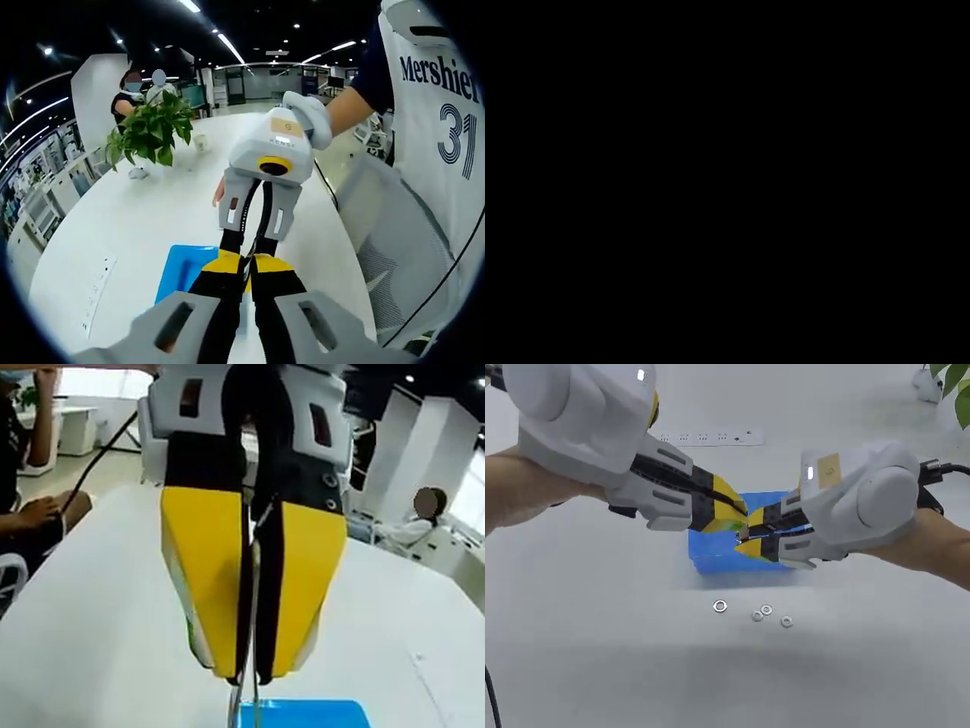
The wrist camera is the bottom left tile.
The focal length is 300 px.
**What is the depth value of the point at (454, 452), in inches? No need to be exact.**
Approximately 127 in

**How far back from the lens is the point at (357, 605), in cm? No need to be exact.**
Approximately 49 cm

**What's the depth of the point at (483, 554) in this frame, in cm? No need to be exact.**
Approximately 245 cm

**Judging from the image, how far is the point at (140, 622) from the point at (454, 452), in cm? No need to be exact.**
Approximately 449 cm

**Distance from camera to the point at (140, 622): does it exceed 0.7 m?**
No

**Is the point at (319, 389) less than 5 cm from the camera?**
No

